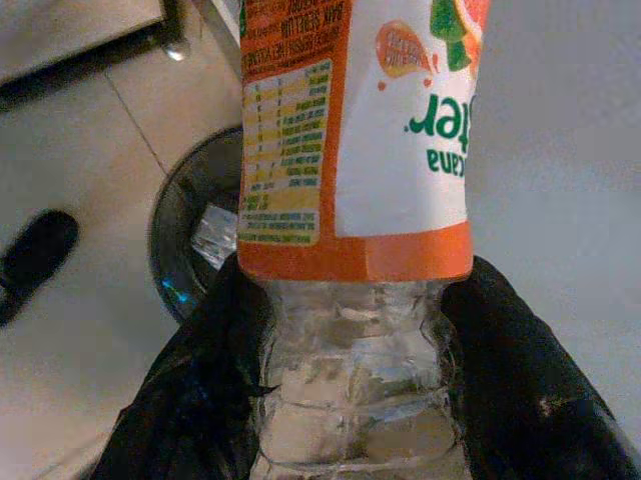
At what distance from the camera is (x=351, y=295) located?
67mm

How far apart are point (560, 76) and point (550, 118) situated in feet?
0.075

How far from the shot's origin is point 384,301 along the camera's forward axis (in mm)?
68

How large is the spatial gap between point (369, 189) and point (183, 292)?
45.0cm

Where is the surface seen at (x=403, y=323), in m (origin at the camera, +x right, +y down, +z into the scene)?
(0.015, 0.016, 0.072)

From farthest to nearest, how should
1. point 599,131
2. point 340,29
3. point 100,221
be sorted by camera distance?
point 100,221 > point 599,131 > point 340,29

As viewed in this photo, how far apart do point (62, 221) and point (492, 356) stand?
2.186 ft

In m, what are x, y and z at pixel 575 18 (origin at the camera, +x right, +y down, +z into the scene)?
(0.110, -0.094, 0.175)

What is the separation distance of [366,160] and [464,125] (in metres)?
0.019

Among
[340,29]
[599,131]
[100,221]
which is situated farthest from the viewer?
[100,221]

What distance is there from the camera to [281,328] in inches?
2.99

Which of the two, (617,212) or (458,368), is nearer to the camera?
(458,368)

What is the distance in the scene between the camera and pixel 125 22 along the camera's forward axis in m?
0.602

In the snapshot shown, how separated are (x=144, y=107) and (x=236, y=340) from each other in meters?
0.659

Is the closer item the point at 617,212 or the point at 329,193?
the point at 329,193

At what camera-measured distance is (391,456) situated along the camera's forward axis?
73 millimetres

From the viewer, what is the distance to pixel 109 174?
0.611 metres

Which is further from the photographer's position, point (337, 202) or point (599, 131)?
point (599, 131)

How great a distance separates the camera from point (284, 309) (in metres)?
0.074

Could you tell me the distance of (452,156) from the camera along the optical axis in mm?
65

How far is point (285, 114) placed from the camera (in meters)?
0.066

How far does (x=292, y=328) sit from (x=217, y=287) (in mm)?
16

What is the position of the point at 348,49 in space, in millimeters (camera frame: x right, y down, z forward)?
(4, -28, 60)
